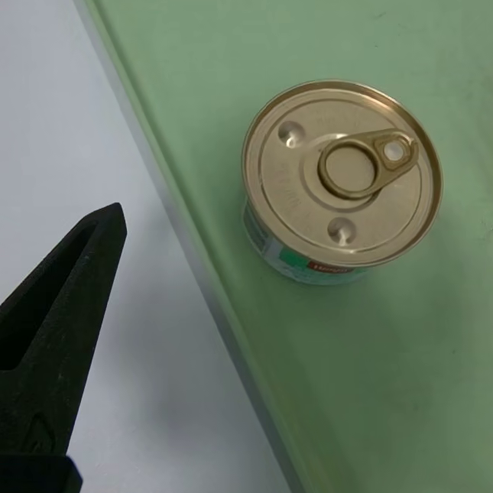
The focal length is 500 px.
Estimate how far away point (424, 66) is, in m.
0.224
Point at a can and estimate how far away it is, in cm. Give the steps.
Position in the image: (342, 176)
Opposite edges: (243, 181), (442, 184)
Apparent span = sqrt((442 - 243)**2 + (184 - 181)**2) = 199 px
Physical span ~ 6.5 cm
Depth = focal length * physical span / apparent span = 500 * 6.5 / 199 = 16.3 cm
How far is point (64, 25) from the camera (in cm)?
20.9
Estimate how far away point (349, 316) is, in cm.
18.2
